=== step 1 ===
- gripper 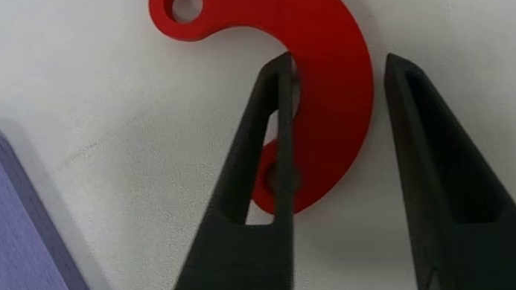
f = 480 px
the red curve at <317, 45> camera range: 12.4 centimetres
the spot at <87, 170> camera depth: 14.0 centimetres
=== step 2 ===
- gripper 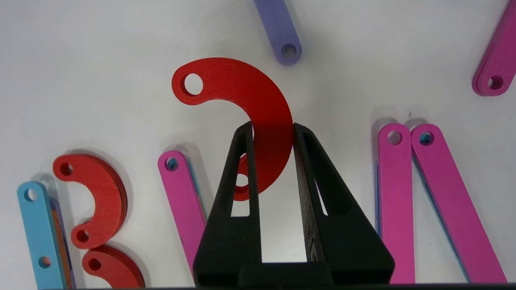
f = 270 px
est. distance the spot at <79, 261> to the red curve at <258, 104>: 19.1 centimetres
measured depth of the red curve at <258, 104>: 12.8 centimetres
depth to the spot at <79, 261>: 20.2 centimetres
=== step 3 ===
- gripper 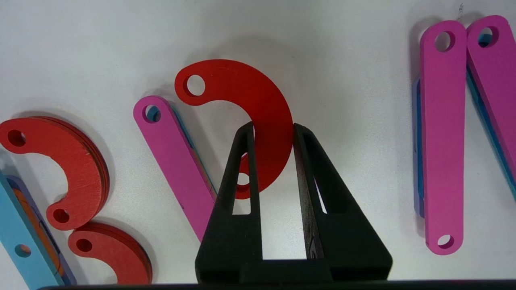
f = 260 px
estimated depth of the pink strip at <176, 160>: 14.1 centimetres
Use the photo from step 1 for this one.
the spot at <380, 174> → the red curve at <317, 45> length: 3.8 centimetres
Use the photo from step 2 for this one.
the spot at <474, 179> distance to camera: 18.1 centimetres
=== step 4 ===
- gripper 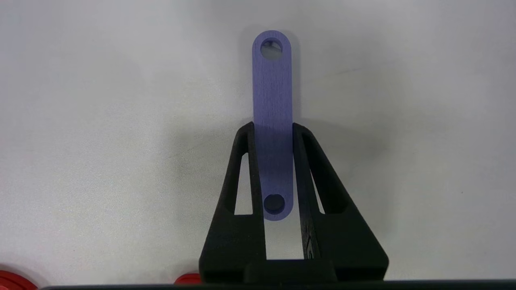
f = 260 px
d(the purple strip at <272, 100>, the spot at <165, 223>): 8.2 centimetres
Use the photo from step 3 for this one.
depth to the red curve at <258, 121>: 12.7 centimetres
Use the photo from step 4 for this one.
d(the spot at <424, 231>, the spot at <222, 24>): 14.3 centimetres
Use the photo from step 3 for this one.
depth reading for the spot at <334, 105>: 14.2 centimetres
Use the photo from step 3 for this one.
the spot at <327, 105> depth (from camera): 14.2 centimetres
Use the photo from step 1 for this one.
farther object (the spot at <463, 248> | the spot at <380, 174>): The spot at <380, 174>
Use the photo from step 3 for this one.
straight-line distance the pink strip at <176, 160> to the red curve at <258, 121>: 5.0 centimetres
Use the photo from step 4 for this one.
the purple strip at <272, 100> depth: 11.4 centimetres
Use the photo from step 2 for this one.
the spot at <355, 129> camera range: 18.2 centimetres
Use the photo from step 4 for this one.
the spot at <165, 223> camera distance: 13.2 centimetres
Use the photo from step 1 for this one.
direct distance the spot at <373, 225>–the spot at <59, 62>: 9.9 centimetres
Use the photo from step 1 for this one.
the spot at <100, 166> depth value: 13.9 centimetres
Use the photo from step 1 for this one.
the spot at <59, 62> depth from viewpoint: 14.0 centimetres
